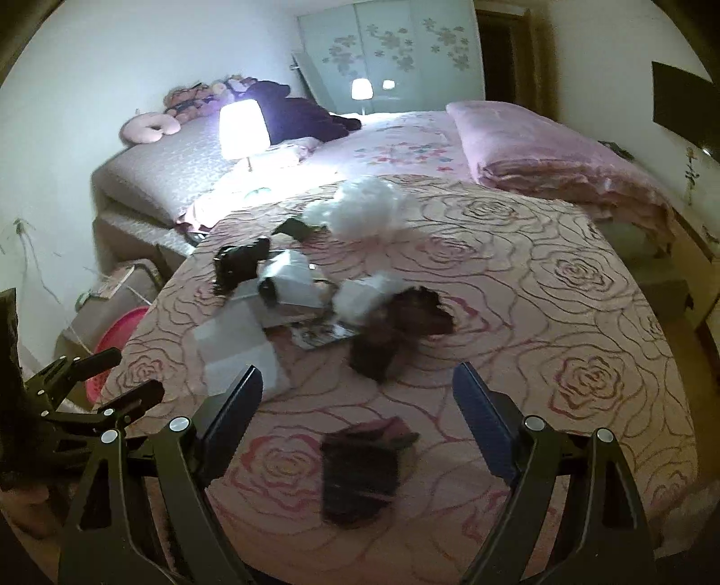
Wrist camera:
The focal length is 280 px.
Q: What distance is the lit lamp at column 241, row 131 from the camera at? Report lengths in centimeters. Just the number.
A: 71.5
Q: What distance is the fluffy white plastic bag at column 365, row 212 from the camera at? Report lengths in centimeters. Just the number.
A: 27.4
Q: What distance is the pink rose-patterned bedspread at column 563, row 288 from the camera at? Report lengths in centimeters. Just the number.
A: 21.9
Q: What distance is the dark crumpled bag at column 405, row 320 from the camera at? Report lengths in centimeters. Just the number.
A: 17.6
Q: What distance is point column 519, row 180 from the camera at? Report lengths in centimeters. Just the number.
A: 60.0
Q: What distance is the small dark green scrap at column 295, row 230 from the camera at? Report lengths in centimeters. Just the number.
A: 31.7
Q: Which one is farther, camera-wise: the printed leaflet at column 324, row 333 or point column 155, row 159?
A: point column 155, row 159
